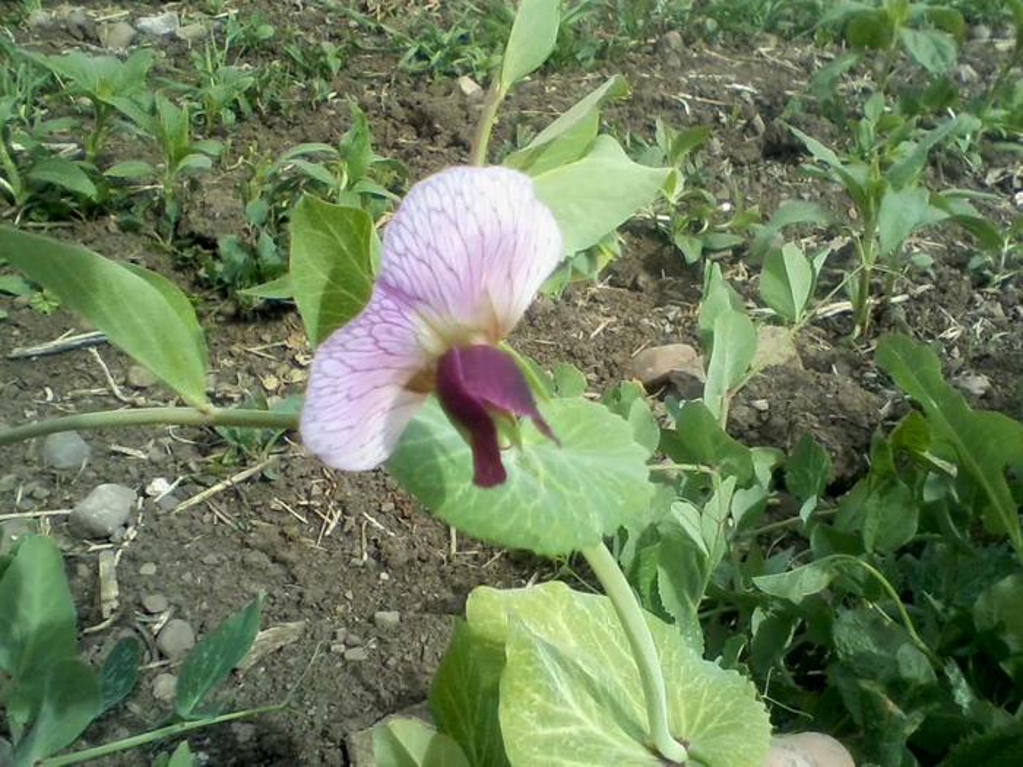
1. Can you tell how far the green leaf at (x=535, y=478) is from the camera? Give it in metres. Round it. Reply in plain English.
About 0.19 metres.
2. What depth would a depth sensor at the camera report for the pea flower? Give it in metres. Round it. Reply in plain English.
Roughly 0.17 metres.
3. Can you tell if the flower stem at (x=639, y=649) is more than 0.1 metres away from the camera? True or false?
True.
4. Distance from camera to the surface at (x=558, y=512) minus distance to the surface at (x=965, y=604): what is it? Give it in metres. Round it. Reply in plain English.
Something like -0.09 metres.
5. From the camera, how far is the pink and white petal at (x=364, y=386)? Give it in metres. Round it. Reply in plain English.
About 0.17 metres from the camera.
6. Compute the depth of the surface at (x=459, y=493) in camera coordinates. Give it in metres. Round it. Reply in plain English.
I'd say 0.19 metres.
